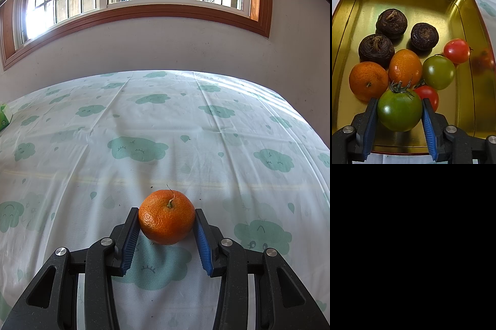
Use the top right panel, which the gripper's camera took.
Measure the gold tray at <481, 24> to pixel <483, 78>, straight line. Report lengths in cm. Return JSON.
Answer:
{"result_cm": 7.2}
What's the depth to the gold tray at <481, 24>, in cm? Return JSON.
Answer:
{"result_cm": 16.7}
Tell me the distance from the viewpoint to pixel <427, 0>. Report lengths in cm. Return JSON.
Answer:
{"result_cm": 21.8}
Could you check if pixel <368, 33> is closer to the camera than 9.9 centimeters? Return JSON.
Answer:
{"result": false}
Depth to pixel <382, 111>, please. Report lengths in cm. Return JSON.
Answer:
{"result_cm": 10.1}
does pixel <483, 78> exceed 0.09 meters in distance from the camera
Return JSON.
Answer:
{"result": true}
